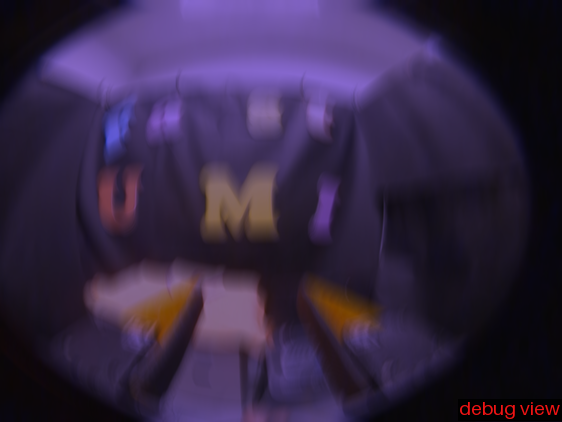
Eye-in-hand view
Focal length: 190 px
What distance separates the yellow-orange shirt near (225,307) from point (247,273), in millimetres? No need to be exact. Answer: Approx. 560 millimeters
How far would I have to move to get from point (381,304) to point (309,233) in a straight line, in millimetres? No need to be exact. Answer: Approx. 706 millimeters
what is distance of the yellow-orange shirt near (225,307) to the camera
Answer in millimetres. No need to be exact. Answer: Approx. 344 millimeters
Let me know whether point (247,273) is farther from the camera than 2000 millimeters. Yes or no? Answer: No
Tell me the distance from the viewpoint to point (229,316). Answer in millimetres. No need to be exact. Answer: Approx. 317 millimeters
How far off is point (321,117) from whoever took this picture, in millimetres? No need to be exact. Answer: Approx. 973 millimeters
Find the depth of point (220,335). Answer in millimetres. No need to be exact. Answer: Approx. 247 millimeters
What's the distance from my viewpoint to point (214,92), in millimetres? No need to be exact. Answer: Approx. 846 millimeters
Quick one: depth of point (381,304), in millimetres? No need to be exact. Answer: Approx. 887 millimeters
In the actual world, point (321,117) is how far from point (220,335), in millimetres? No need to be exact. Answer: Approx. 1195 millimeters
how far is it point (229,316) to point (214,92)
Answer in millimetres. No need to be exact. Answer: Approx. 1210 millimeters
